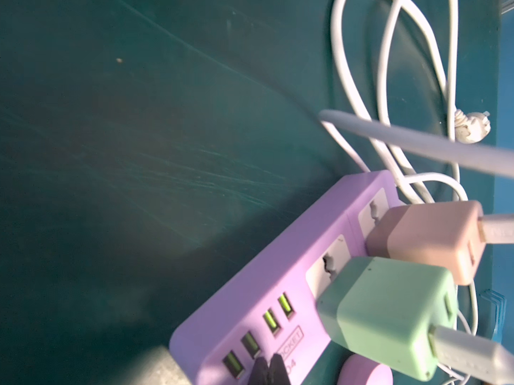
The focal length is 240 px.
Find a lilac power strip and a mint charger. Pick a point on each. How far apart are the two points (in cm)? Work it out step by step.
Lilac power strip: at (265, 274), depth ≈ 11.4 cm
Mint charger: at (386, 313), depth ≈ 9.7 cm
Difference across the image ≈ 5.1 cm
Depth difference = 11.4 - 9.7 = 1.7 cm
Straight-line distance = √(difference across the image² + depth difference²) = √(5.1² + 1.7²) = 5.4 cm
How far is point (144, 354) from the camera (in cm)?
9.9
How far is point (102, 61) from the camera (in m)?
0.087
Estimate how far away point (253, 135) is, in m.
0.126
